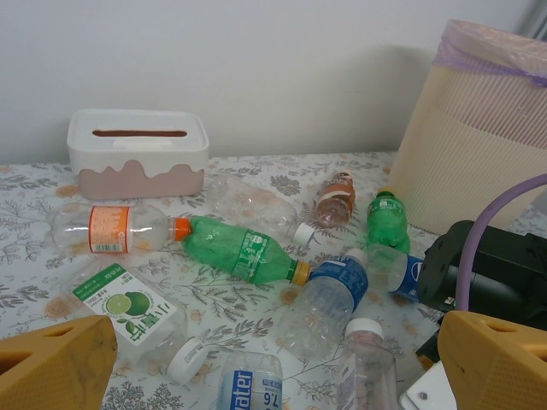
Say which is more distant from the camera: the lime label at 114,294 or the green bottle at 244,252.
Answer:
the green bottle
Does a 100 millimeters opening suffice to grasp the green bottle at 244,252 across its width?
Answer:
yep
